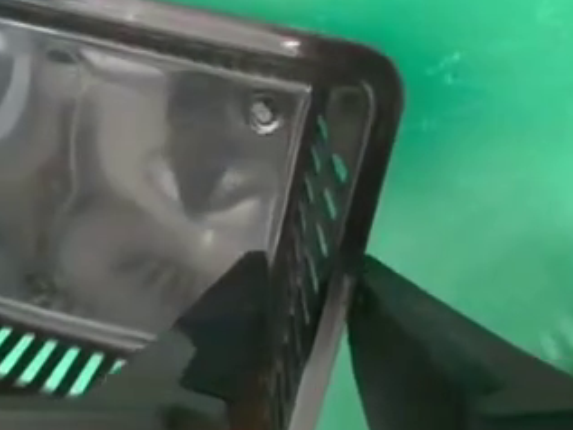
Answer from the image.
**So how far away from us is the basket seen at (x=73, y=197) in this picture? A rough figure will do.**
6 inches

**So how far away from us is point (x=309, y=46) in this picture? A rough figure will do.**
3 inches

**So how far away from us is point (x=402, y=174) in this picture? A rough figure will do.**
6 inches

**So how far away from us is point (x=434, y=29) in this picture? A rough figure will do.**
5 inches

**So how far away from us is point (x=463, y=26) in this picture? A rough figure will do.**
5 inches

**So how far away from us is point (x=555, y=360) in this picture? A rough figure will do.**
6 inches

